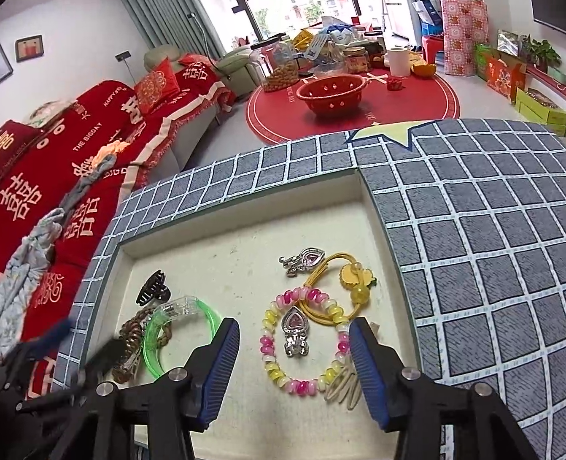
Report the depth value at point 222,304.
8.0 in.
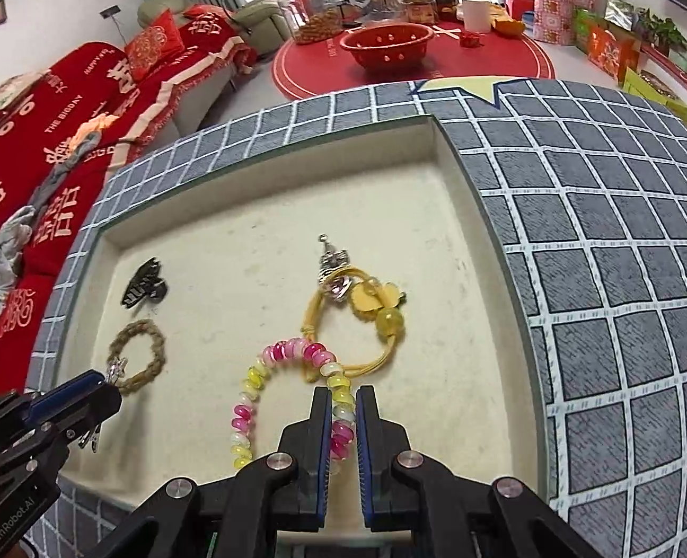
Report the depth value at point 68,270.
11.3 in.
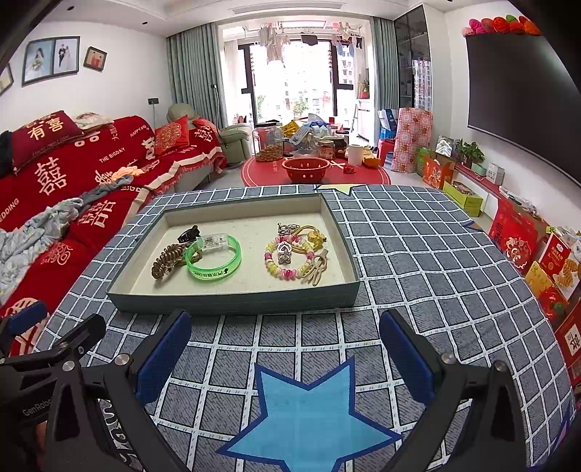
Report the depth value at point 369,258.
10.9 in.
